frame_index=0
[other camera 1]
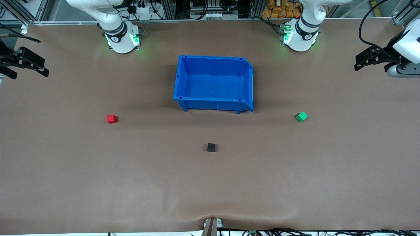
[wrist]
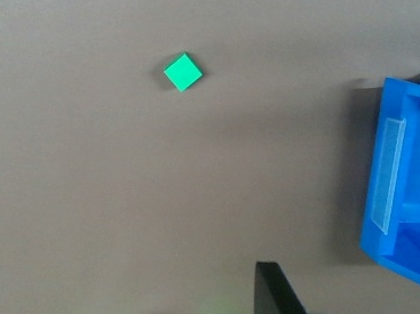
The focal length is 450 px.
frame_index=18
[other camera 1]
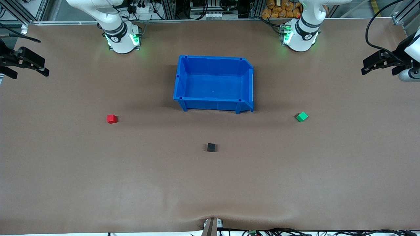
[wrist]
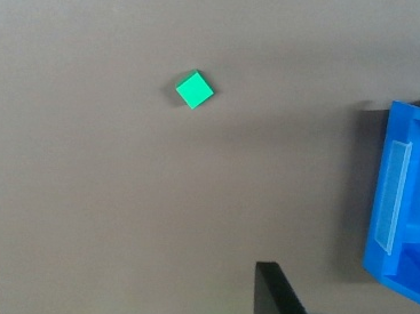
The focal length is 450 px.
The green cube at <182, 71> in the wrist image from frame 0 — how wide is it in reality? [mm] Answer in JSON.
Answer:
{"answer_mm": 40}
